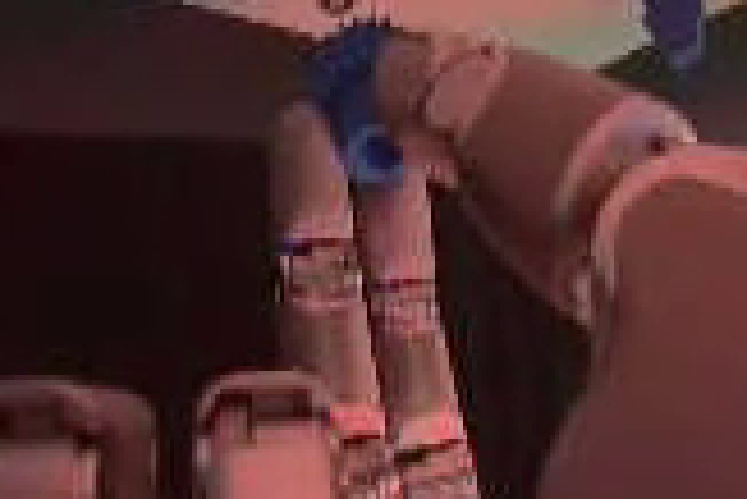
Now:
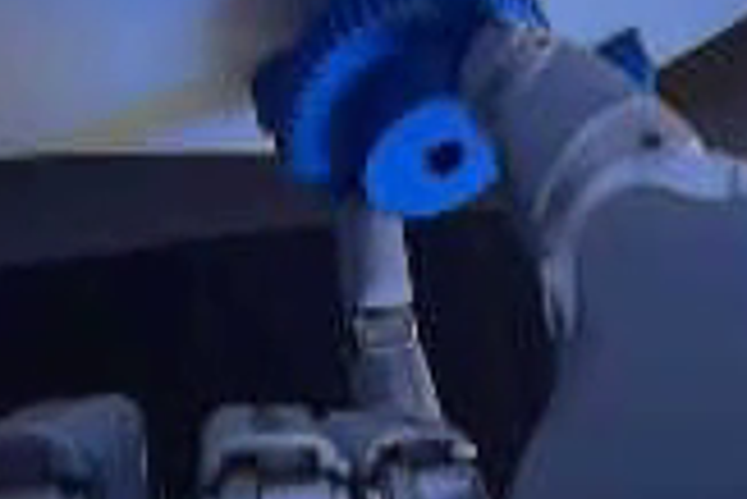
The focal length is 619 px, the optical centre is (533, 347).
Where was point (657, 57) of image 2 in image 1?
[708, 2]
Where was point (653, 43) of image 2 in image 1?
out of view
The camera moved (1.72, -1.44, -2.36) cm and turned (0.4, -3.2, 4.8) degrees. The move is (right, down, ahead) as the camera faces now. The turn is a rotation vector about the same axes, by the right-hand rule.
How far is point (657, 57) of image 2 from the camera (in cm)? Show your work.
Same point in image 1: (708, 2)
Lens distortion: too large to triangulate
Depth ≈ 24.4 cm
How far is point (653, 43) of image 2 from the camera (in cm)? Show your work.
Same point in image 1: out of view, so can't triangulate
Depth ≈ 22.9 cm
